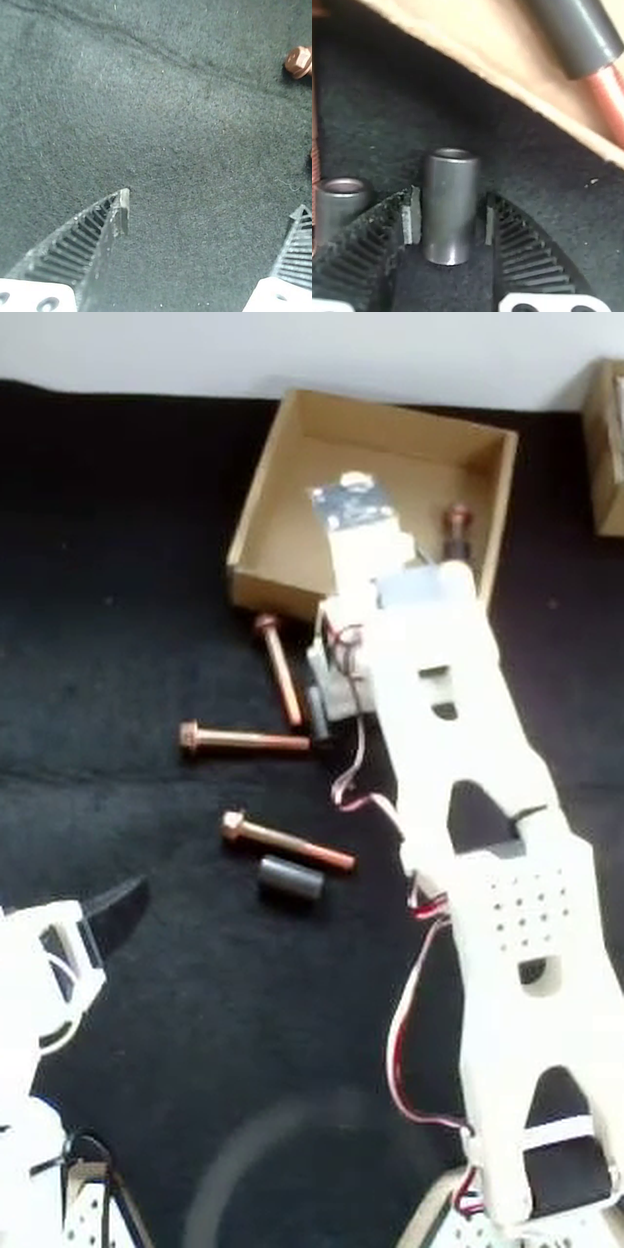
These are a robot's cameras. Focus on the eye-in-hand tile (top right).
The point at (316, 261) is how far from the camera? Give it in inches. about 4 inches
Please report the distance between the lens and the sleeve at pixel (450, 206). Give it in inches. about 5 inches
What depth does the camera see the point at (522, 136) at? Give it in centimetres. about 12 centimetres
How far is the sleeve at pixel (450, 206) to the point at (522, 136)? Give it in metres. about 0.03 metres
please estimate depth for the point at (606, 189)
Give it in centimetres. about 13 centimetres
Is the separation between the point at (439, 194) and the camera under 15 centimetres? yes
